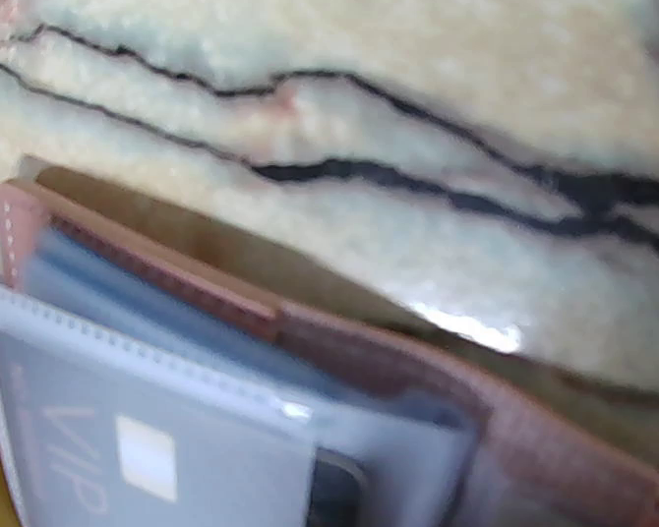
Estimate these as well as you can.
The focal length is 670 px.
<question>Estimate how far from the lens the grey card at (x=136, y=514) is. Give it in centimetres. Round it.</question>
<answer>About 8 centimetres.</answer>
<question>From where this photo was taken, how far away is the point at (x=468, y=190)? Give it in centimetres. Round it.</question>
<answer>About 6 centimetres.</answer>
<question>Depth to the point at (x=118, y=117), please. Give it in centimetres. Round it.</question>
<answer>About 8 centimetres.</answer>
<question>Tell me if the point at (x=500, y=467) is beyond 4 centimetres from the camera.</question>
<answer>Yes.</answer>
